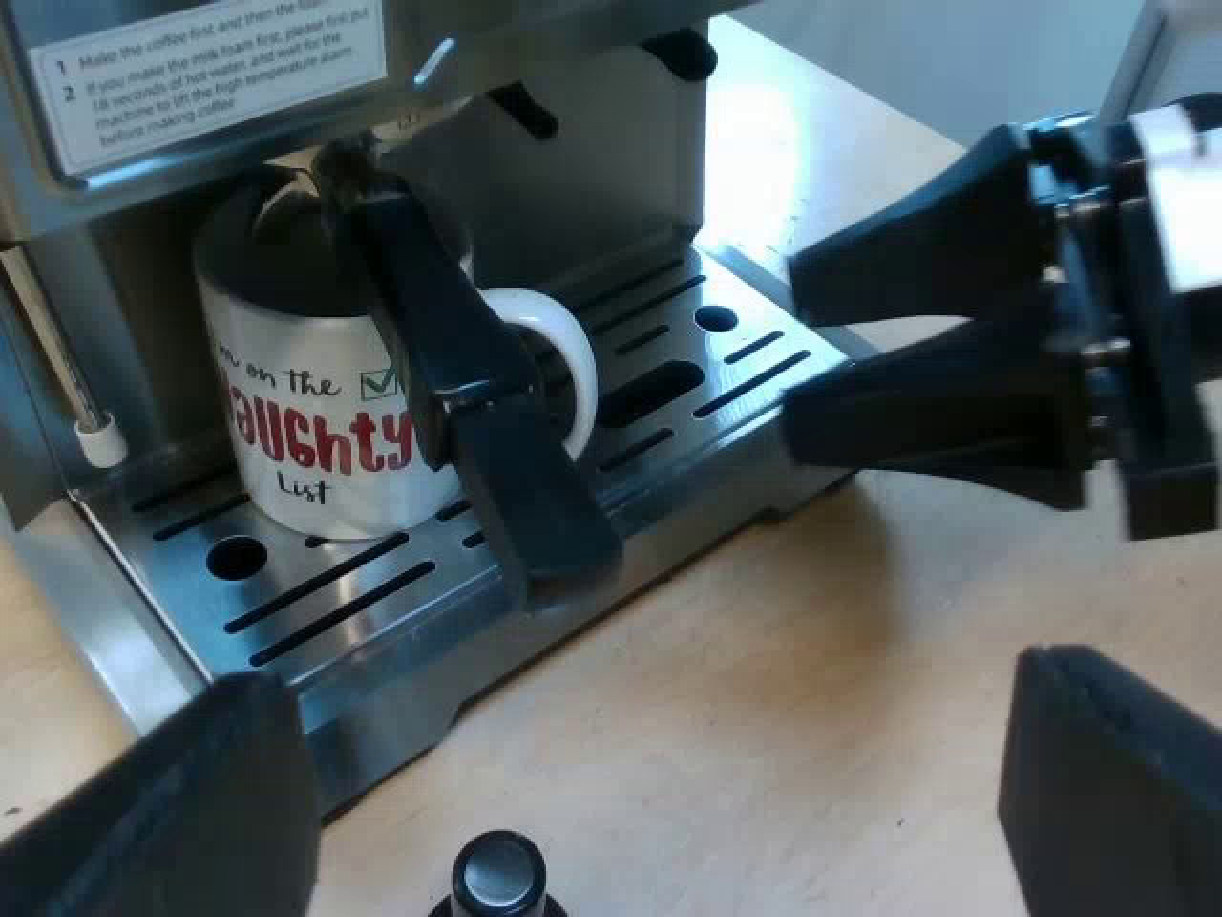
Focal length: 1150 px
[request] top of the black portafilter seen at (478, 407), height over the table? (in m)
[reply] 0.199
